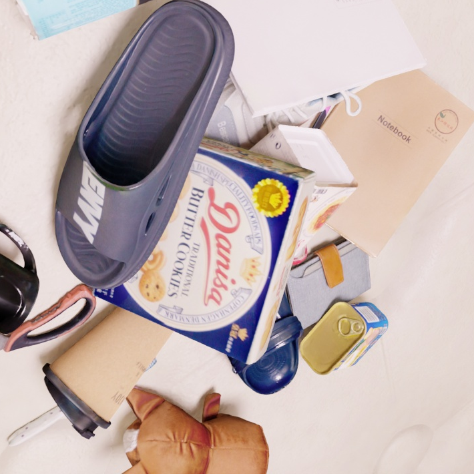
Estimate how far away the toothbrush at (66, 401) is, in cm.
69.6
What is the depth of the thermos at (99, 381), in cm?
64.6
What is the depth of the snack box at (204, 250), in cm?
57.5
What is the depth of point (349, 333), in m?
0.80
